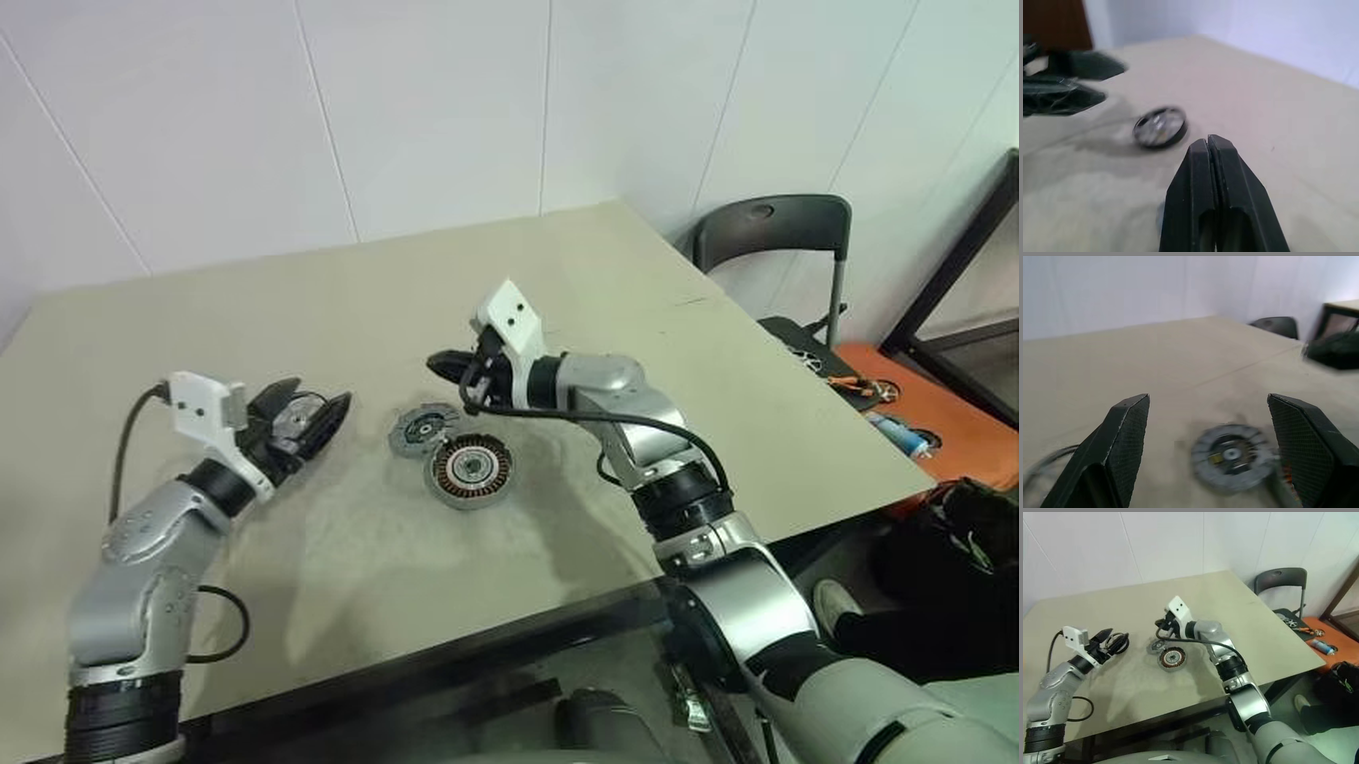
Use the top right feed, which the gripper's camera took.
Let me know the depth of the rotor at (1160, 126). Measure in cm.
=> 29.4 cm.
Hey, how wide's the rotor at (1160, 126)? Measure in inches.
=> 3.0 in.
